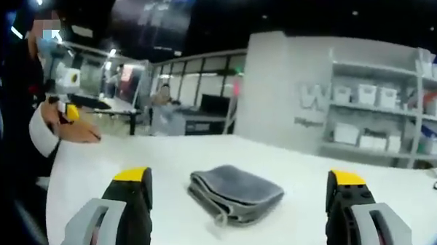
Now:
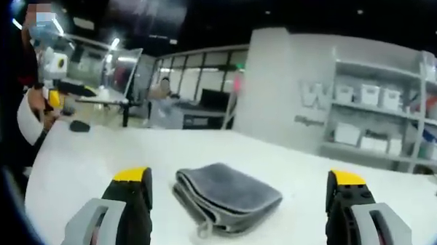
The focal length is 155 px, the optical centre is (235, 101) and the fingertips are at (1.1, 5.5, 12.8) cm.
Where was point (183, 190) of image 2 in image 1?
[198, 189]
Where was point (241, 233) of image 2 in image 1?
[251, 222]
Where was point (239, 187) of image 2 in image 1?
[247, 183]
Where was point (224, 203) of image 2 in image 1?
[235, 197]
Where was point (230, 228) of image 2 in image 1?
[242, 218]
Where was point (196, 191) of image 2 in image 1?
[210, 189]
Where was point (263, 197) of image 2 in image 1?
[267, 191]
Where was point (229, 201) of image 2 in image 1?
[239, 195]
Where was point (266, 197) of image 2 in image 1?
[270, 191]
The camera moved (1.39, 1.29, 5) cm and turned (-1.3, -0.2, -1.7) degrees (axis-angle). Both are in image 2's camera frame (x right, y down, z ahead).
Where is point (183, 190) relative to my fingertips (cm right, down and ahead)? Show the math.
In image 1: (198, 189)
Lens distortion: too large to triangulate
Depth by eye ≈ 25.5 cm
Right of the camera ≈ -10.2 cm
Down from the camera ≈ 17.7 cm
Offset = (right, down, depth) − fingertips = (-10.2, 17.7, 25.5) − (1.1, 5.5, 12.8) = (-11.3, 12.2, 12.7) cm
Between the fingers? no
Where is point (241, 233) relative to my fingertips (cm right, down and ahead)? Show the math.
In image 1: (251, 222)
Lens distortion: too large to triangulate
Depth by eye ≈ 18.9 cm
Right of the camera ≈ 0.9 cm
Down from the camera ≈ 22.2 cm
Offset = (right, down, depth) − fingertips = (0.9, 22.2, 18.9) − (1.1, 5.5, 12.8) = (-0.2, 16.7, 6.1) cm
Between the fingers? no
